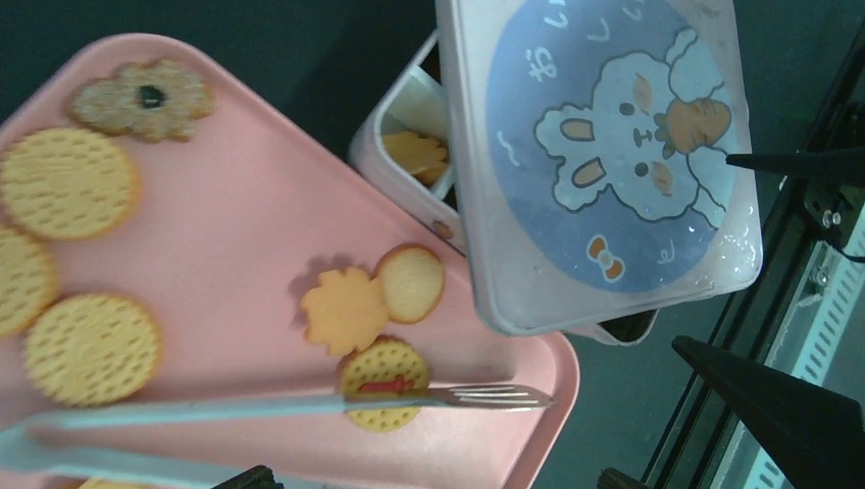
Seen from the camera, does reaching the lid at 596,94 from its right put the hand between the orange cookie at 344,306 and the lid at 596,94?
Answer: no
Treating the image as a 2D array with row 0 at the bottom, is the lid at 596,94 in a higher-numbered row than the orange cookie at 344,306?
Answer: yes
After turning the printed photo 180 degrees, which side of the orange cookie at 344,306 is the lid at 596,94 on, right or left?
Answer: left
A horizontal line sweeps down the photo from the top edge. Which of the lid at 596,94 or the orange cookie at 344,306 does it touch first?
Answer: the lid
